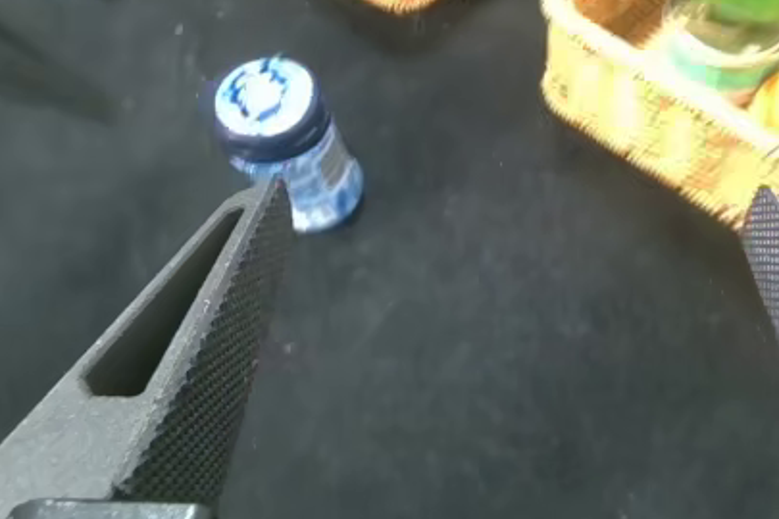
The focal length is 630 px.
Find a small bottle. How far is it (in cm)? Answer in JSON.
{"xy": [279, 139], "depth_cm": 25.9}
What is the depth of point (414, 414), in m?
0.277
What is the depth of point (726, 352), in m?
0.279
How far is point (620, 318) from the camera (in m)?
0.291
